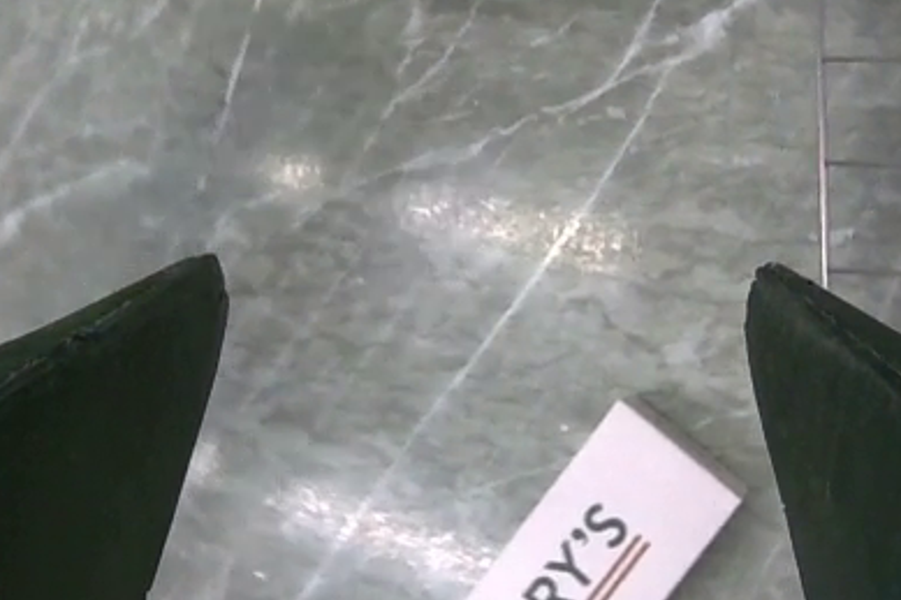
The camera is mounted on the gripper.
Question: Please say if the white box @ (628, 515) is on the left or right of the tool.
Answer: right

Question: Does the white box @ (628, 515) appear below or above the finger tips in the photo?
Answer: below

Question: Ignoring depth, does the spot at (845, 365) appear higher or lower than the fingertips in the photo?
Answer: lower

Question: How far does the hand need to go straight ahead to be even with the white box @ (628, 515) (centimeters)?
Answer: 3.5 centimeters

